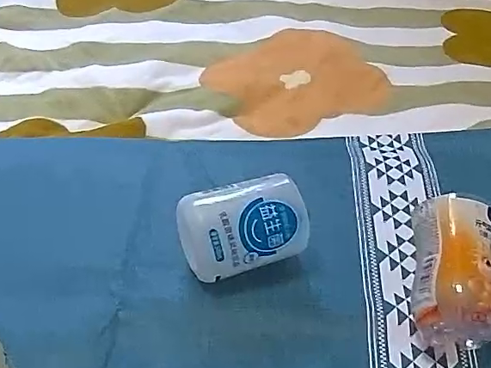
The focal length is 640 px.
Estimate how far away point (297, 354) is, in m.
0.404
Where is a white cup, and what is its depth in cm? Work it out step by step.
Pixel: (245, 226)
Edge pixels: (181, 244), (305, 205)
Apparent size = sqrt((305 - 181)^2 + (244 - 205)^2) = 130 px
Physical size: about 8.4 cm
Distance = focal length * physical size / apparent size = 640 * 8.4 / 130 = 41.4 cm
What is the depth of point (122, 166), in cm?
53.6
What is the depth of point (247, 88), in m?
0.946
